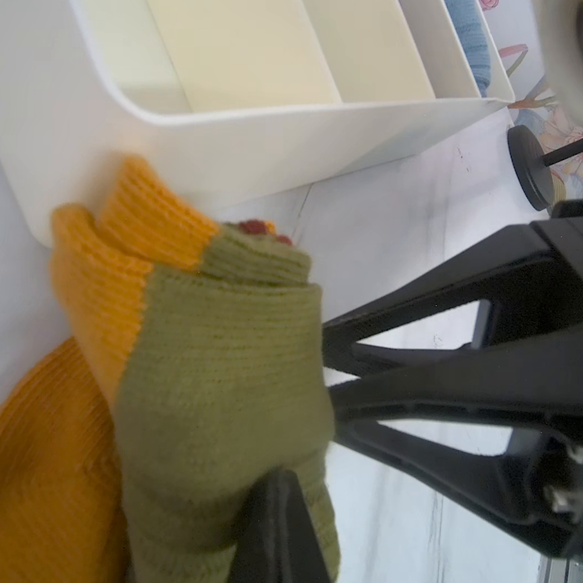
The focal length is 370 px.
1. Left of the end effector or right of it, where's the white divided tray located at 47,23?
left
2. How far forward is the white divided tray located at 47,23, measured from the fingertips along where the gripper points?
0.5 in
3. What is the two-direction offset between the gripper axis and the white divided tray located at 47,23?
1.5 in left and 3.8 in up
